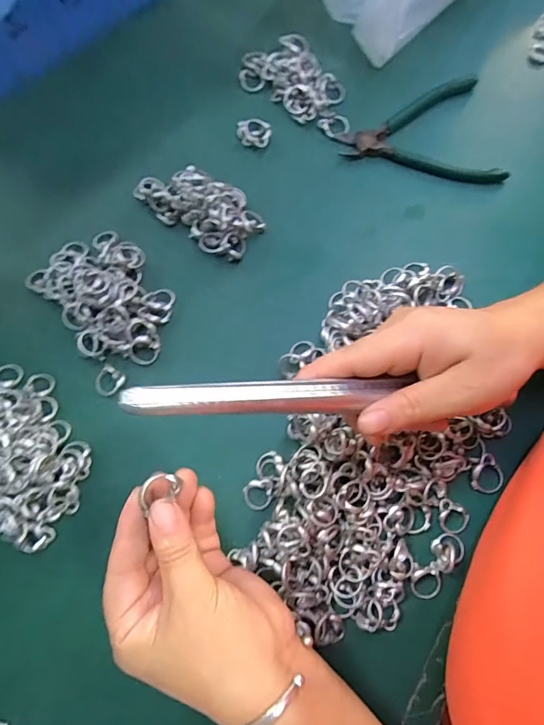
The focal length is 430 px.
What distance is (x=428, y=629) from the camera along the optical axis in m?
0.265

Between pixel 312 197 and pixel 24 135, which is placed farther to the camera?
pixel 24 135

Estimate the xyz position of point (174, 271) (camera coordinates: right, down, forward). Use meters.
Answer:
(-0.080, -0.074, 0.386)

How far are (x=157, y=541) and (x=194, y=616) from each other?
40 mm

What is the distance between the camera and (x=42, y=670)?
10.94 inches

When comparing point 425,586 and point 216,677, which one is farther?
point 425,586

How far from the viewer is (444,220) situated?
385 millimetres

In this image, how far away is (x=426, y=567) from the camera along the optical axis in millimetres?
272

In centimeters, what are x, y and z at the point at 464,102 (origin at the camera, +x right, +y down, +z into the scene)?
(18.6, -24.2, 42.3)

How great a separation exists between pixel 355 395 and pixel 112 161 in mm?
355

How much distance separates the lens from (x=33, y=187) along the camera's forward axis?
43.5cm

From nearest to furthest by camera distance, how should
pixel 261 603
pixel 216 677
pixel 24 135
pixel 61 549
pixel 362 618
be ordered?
1. pixel 216 677
2. pixel 261 603
3. pixel 362 618
4. pixel 61 549
5. pixel 24 135

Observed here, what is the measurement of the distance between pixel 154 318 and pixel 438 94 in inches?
13.33

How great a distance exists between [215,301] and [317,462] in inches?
6.54

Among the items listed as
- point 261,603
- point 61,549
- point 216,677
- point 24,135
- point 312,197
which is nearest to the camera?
point 216,677

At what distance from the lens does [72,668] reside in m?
0.277

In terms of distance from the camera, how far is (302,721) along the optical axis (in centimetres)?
18.7

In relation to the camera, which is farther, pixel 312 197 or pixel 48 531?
pixel 312 197

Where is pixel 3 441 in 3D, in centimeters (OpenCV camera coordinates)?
(-18.0, 5.7, 30.5)

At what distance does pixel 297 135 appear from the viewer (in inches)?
17.15

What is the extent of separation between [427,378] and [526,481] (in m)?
0.109

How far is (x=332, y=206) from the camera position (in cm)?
39.6

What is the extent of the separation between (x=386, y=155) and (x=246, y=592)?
0.380 metres
